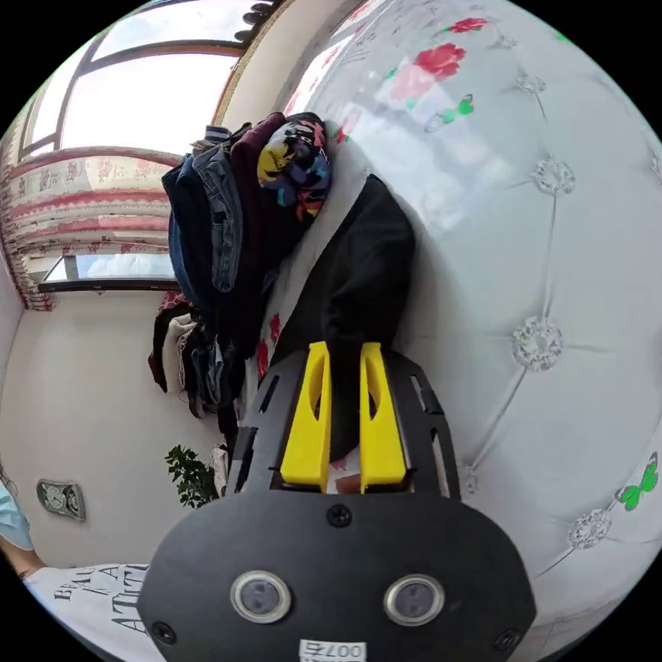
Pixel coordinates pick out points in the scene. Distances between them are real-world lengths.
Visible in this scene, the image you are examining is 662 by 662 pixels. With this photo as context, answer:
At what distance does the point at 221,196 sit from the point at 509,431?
0.586 m

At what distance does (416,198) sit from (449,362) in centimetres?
19.2

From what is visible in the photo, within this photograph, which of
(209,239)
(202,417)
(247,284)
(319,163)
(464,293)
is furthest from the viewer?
(202,417)

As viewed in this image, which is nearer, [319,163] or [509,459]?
[509,459]

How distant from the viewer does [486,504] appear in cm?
12.0

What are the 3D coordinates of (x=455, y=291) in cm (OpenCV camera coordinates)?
(11.6, -3.8, 18.2)

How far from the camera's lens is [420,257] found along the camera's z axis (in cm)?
21.8

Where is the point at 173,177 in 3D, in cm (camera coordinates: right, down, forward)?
(-33.2, -33.4, 32.2)

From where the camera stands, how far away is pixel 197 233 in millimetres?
439

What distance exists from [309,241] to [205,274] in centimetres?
30.7

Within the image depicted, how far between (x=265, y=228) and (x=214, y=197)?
139mm

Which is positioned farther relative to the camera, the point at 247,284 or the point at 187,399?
the point at 187,399

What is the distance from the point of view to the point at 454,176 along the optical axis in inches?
6.98

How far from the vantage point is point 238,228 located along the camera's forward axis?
461 millimetres

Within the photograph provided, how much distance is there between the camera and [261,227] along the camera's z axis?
1.543ft

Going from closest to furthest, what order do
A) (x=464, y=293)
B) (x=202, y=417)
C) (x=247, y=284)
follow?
(x=464, y=293), (x=247, y=284), (x=202, y=417)

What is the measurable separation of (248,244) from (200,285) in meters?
0.189

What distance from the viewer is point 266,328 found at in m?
0.731

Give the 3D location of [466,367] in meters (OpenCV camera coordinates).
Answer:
(0.119, 0.030, 0.167)

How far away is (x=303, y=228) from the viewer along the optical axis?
48.3 centimetres

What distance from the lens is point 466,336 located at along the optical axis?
6.69 inches

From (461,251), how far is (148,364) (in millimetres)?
2583

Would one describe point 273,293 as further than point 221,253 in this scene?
Yes
